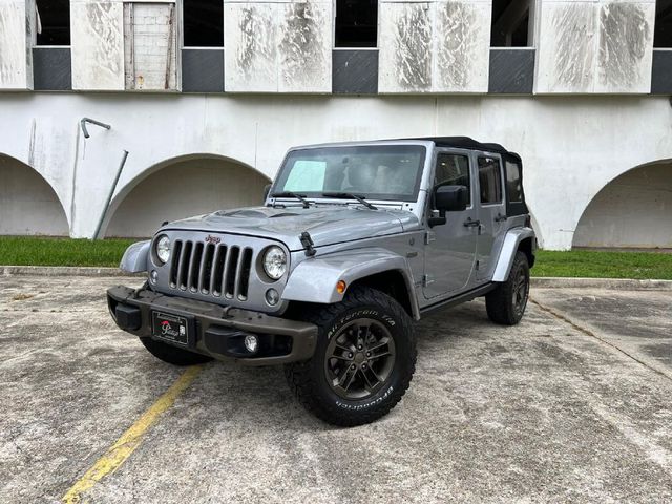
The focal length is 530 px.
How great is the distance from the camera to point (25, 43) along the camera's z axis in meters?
12.3

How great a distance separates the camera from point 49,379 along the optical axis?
402 centimetres

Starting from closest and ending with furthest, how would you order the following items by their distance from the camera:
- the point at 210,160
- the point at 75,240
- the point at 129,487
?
the point at 129,487, the point at 75,240, the point at 210,160

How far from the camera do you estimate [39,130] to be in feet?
42.2

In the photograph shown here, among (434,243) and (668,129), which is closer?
(434,243)

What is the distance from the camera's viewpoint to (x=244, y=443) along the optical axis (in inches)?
119

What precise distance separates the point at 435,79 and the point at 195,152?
5899 mm

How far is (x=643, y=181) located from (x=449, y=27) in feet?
24.3

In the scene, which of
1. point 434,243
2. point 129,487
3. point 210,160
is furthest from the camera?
point 210,160

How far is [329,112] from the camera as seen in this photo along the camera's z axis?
41.2 ft

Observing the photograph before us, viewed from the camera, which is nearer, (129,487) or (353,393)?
(129,487)

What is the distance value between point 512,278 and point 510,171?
1.20m

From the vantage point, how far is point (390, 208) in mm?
4027

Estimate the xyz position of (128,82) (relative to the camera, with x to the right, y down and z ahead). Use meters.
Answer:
(-4.83, -3.95, 12.32)

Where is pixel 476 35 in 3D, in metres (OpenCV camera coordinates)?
(3.13, -4.83, 11.79)

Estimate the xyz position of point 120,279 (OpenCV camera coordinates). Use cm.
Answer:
(-356, 46, 873)

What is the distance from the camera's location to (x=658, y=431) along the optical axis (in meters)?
3.25

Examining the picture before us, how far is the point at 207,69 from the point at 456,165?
956cm

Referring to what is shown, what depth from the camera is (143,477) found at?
8.73ft

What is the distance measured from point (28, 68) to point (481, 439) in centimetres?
1354

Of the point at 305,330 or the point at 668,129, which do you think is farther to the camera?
the point at 668,129

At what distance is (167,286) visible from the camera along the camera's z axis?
354 cm

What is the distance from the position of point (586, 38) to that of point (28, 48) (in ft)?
42.0
